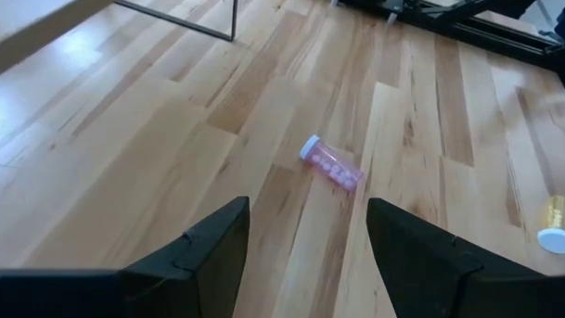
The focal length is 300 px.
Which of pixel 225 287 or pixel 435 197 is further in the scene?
pixel 435 197

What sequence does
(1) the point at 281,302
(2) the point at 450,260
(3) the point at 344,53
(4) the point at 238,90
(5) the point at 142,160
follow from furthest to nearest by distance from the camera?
(3) the point at 344,53
(4) the point at 238,90
(5) the point at 142,160
(1) the point at 281,302
(2) the point at 450,260

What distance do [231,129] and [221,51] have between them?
0.449 ft

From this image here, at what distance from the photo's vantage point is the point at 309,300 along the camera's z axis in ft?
0.752

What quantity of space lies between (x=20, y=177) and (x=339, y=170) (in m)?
0.277

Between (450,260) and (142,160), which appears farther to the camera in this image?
(142,160)

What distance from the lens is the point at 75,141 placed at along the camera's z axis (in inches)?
10.97

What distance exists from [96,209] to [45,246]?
40mm

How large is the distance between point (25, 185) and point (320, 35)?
402mm

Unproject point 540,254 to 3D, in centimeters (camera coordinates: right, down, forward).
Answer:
(25.3, 9.4, 28.7)

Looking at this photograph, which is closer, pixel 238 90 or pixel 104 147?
pixel 104 147

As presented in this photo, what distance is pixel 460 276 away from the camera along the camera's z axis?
0.196 ft

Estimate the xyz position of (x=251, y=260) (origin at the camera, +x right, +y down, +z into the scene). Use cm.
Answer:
(-2.4, 8.1, 24.1)

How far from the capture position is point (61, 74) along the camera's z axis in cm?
32.5

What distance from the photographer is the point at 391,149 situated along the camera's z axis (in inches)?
13.32

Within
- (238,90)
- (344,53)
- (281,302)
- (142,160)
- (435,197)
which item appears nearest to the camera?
(281,302)

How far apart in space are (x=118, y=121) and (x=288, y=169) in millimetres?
176

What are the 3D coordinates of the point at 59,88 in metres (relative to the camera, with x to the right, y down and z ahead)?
(-0.231, -0.073, 0.313)

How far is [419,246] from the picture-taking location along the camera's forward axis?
74mm

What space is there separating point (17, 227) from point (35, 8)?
0.166 meters

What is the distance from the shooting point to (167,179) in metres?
0.272

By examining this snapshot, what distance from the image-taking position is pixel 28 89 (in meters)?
0.305

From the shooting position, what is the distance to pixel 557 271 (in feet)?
0.915
